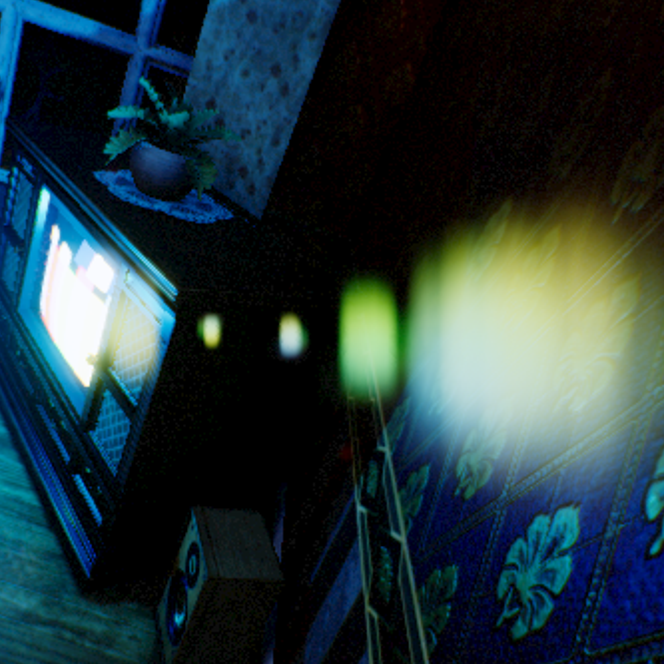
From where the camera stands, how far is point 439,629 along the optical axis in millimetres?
1295

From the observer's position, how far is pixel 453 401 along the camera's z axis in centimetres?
164

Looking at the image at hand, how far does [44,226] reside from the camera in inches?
129

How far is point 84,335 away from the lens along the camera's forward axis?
2916 mm

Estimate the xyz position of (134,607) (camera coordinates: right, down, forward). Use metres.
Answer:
(-0.83, 1.15, 2.58)

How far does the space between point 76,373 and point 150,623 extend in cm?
122

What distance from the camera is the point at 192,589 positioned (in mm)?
2287

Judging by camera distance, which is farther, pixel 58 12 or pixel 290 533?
pixel 58 12

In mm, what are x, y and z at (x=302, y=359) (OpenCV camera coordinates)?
(-145, 123, 2776)

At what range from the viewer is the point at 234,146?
408 cm

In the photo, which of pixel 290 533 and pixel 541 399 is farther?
pixel 290 533

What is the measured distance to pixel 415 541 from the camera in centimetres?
156

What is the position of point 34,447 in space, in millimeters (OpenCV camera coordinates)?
(-1502, 585, 3032)

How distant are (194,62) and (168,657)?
3.27 meters

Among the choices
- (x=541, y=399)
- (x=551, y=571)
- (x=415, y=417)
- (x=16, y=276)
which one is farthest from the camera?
(x=16, y=276)

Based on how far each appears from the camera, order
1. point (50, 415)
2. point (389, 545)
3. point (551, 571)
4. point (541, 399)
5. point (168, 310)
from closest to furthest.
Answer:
point (551, 571) < point (541, 399) < point (389, 545) < point (168, 310) < point (50, 415)

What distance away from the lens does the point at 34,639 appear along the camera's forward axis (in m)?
2.26

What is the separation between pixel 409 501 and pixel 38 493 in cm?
203

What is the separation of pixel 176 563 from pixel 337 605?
2.81ft

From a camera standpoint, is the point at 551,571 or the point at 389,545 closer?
the point at 551,571

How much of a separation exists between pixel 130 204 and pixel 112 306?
19.0 inches

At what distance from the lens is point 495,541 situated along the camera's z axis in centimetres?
121

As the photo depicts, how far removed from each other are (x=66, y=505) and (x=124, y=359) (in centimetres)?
79
